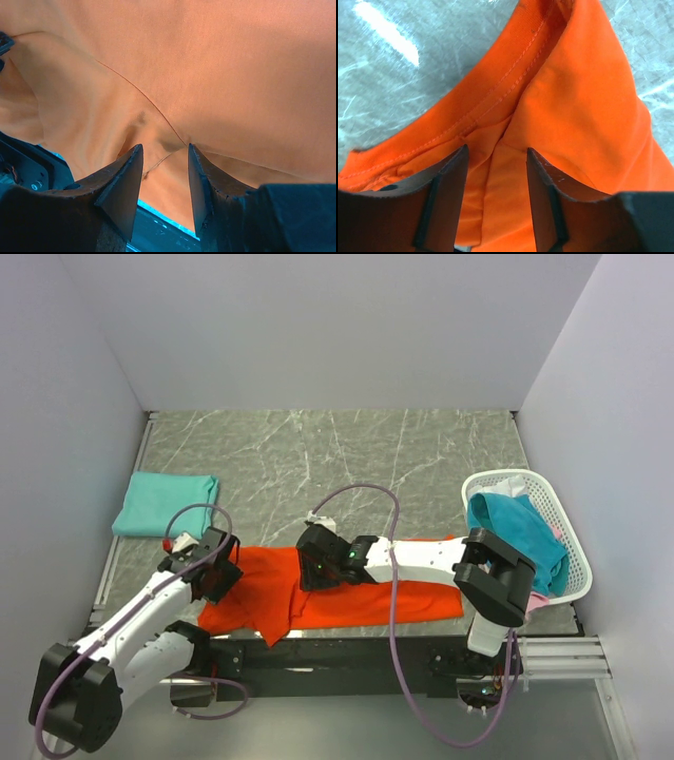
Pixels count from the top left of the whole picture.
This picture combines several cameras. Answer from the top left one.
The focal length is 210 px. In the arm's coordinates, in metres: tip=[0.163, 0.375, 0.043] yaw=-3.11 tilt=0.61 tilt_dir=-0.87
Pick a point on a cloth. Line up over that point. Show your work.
Cloth: pixel (210, 68)
Going straight down, the gripper lands at: (178, 135)
Offset right in the picture ≈ 0.022 m
Offset up in the picture ≈ 0.055 m
Picture right, in the arm's axes = (cos(yaw), sin(yaw)) = (cos(-3.11), sin(-3.11)) = (-1.000, -0.032)
Picture up, in the arm's axes = (-sin(yaw), cos(yaw)) = (0.032, -1.000)
Move = offset right × picture right + offset up × picture up = 0.022 × (-1.000, -0.032) + 0.055 × (0.032, -1.000) = (-0.020, -0.056) m
New position = tip + move = (0.163, 0.375) + (-0.020, -0.056) = (0.143, 0.319) m
Length of the move = √((-0.020)² + (-0.056)²) = 0.059 m
Lined up already (within 0.02 m)? 0.059 ≥ 0.02, so no
